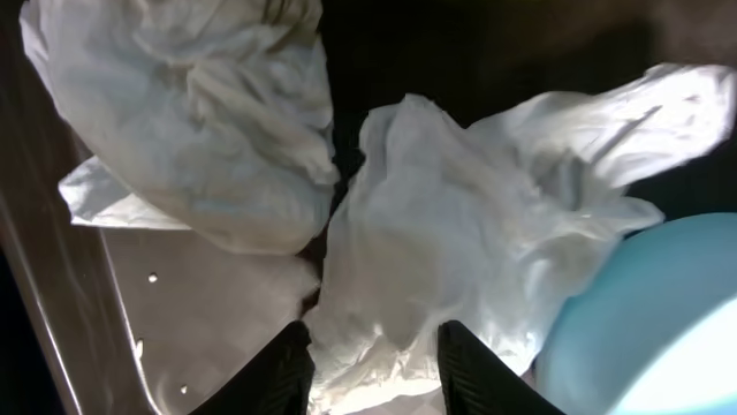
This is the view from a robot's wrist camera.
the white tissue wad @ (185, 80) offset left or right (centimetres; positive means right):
-3
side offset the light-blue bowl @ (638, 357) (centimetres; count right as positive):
6
